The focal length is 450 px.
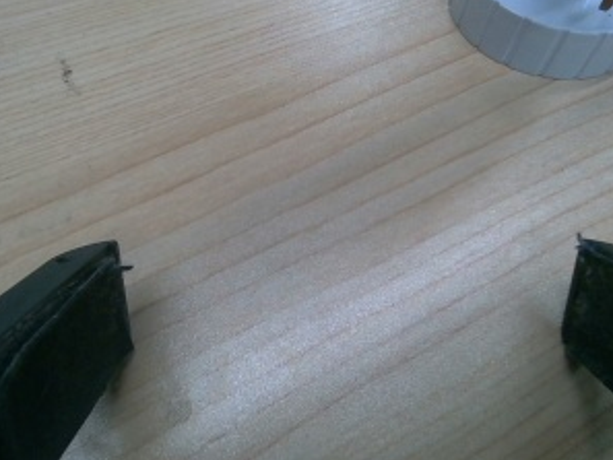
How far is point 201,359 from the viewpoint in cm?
9.4

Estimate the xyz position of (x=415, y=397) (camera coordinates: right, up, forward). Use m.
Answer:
(0.022, -0.034, 0.091)

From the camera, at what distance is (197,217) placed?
10.9cm

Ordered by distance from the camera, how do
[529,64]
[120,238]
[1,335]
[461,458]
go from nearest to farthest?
[1,335] → [461,458] → [120,238] → [529,64]

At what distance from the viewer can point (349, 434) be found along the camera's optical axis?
0.287ft

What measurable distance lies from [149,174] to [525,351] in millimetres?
97

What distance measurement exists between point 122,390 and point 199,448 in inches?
0.78

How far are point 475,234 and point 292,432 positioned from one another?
2.42 inches

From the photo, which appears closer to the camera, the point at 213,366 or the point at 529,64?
the point at 213,366

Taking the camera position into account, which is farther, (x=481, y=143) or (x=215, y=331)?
(x=481, y=143)

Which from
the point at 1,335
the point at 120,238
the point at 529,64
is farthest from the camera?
the point at 529,64

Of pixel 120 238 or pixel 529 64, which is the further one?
pixel 529 64

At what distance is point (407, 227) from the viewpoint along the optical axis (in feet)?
0.355

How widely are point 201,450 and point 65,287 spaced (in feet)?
0.138

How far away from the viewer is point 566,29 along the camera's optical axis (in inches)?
4.66

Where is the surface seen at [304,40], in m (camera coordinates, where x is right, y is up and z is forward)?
(-0.001, 0.058, 0.137)

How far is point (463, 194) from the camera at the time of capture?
4.43 inches

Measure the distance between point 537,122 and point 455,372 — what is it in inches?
2.89

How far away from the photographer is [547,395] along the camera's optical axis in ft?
0.299

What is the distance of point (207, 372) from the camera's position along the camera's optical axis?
9.3 centimetres

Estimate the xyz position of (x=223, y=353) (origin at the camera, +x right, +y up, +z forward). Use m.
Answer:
(-0.018, -0.026, 0.094)

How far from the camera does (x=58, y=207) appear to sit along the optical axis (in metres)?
0.110

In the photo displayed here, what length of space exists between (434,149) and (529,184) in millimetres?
25
